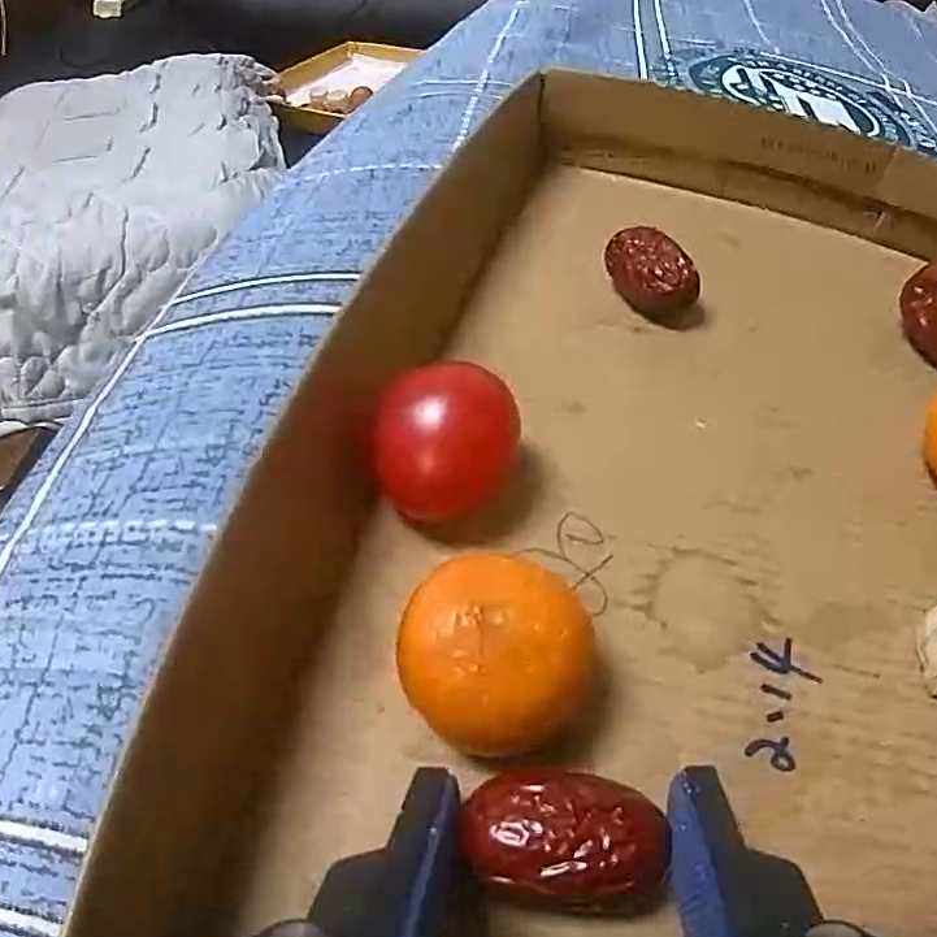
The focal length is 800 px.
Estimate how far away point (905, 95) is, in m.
0.38
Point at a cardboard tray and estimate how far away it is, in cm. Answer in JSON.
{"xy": [727, 482], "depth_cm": 17.6}
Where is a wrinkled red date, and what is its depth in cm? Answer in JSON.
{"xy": [546, 834], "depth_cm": 10.9}
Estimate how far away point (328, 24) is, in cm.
104.3
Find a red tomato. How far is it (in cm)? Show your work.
Position in the image: (445, 436)
Opposite edges: (446, 361), (446, 519)
Apparent size = 519 − 361 = 158 px
Physical size ≈ 3.0 cm
Distance from the camera = focal length × physical size / apparent size = 800 × 3.0 / 158 = 15.2 cm
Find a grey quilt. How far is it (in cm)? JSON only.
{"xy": [91, 195], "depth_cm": 52.4}
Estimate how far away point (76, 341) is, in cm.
50.1
